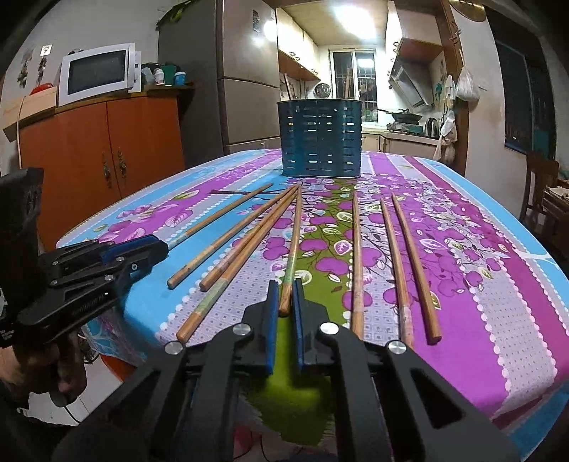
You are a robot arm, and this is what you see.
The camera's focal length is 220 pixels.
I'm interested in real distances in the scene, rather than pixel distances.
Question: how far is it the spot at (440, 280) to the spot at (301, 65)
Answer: 2873 millimeters.

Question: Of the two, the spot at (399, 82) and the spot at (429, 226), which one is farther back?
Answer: The spot at (399, 82).

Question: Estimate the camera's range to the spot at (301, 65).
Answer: 2074 millimeters.

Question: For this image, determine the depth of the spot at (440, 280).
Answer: 125 millimeters.

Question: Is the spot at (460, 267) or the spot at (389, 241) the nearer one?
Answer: The spot at (460, 267).

